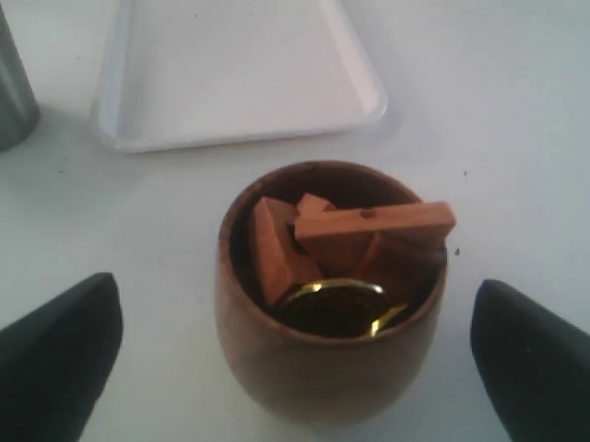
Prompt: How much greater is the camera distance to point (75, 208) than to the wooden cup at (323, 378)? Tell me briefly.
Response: About 4.7in.

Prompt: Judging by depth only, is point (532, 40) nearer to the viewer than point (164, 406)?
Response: no

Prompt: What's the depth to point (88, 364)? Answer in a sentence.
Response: Its depth is about 3.3in.

